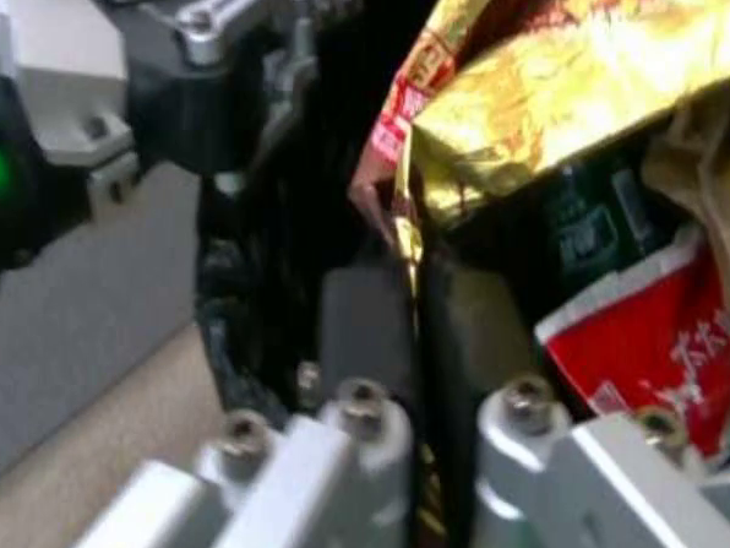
1. Estimate how far the spot at 249,41 lies from the spot at 3,33 in the physical scene.
~6.8 cm
2. Q: distance between the spot at 16,259 and the spot at 65,79?
~4.1 cm
3. I want to know how far the spot at 16,259 is from the camera.
~16.7 cm
4. camera-to-spot at 287,107 minus camera-to-spot at 65,79?
~4.6 cm
5. Are the camera and the spot at 178,195 separated by more than 100 cm? True or false?
false
6. what depth is the spot at 25,52 at
~15.5 cm
